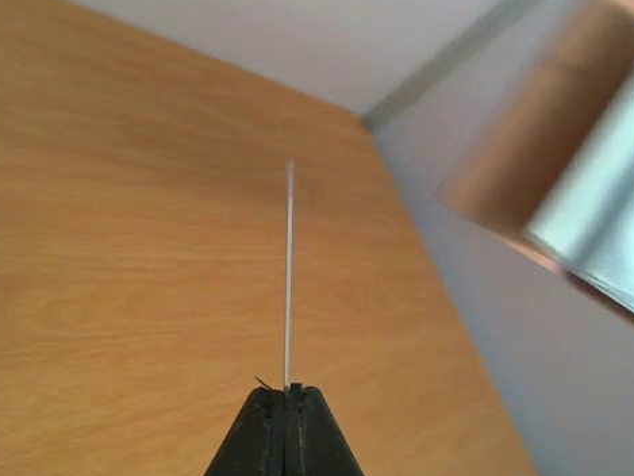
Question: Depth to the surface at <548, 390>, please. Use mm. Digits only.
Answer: 786

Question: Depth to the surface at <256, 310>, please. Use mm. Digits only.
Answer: 508

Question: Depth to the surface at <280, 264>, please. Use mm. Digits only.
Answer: 572

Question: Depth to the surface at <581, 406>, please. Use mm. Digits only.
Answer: 760

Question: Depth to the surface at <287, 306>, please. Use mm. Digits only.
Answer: 521

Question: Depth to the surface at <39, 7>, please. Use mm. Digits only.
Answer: 504

